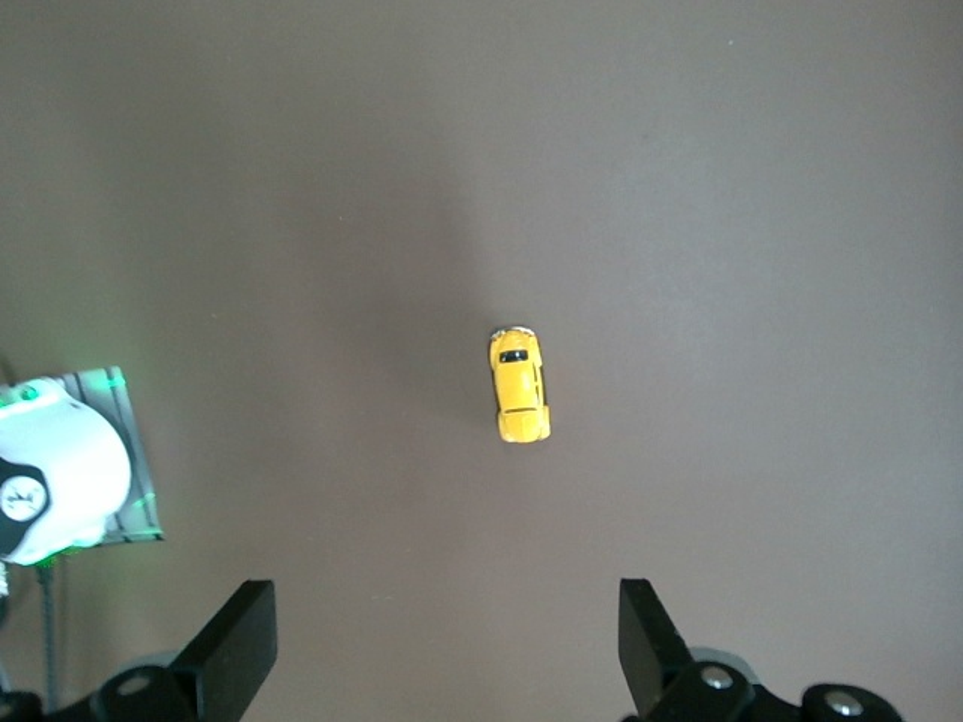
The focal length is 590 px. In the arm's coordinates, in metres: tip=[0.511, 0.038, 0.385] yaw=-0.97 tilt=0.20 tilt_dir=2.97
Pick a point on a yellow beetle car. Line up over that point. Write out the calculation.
Yellow beetle car: pixel (513, 349)
Spot straight below the gripper: (532, 342)
Gap right in the image ≈ -0.016 m
Gap up in the image ≈ -0.005 m
Image right, in the arm's axes = (cos(yaw), sin(yaw)) = (cos(-0.97), sin(-0.97)) = (0.565, -0.825)
Image up, in the arm's axes = (-sin(yaw), cos(yaw)) = (0.825, 0.565)
Move = gap right * image right + gap up * image up = -0.016 * (0.565, -0.825) + (-0.005) * (0.825, 0.565) = (-0.013, 0.010) m
Target = tip + move = (0.511, 0.038) + (-0.013, 0.010) = (0.498, 0.048) m
Length of the move = sqrt((-0.013)^2 + 0.010^2) = 0.016 m
Lined up already (within 0.02 m)? 0.016 < 0.02, so yes
